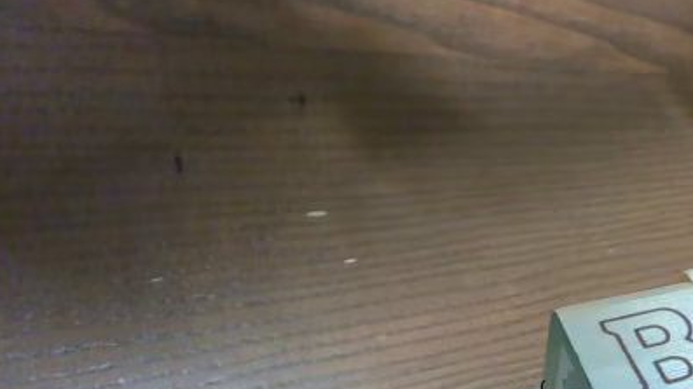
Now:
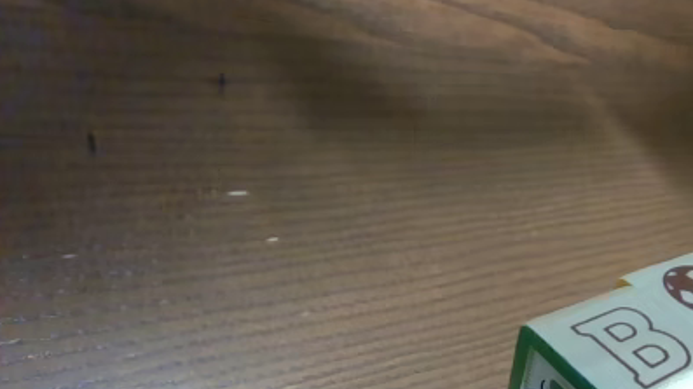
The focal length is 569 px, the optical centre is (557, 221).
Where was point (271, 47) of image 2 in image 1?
[350, 63]
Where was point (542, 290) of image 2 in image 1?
hidden
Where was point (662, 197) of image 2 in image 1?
out of view
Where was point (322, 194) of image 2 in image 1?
[398, 213]
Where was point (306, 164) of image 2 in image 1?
[383, 183]
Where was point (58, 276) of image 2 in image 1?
[146, 300]
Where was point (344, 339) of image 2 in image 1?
[420, 363]
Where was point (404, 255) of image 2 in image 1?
[479, 275]
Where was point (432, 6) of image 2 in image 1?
[508, 16]
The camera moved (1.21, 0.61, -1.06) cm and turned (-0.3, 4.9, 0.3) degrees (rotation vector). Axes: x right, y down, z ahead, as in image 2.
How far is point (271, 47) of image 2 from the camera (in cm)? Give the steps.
In image 1: (350, 63)
Lens distortion: small
Without the rotation = (350, 63) rotated by (0.3, -4.9, -0.3) degrees = (292, 55)
Disparity in x = 292 - 271 = 21 px
Pixels from centre = 292 - 557 = -265 px
Depth = (focal length * move right - pixels from centre * move ahead) / disparity = (569 * 1.21 - (-265) * (-1.06)) / 21 = (688.49 - 280.9) / 21 = 407.59 / 21 = 19.4 cm
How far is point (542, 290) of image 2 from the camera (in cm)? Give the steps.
In image 1: hidden, so can't triangulate
Depth by eye: about 25.3 cm
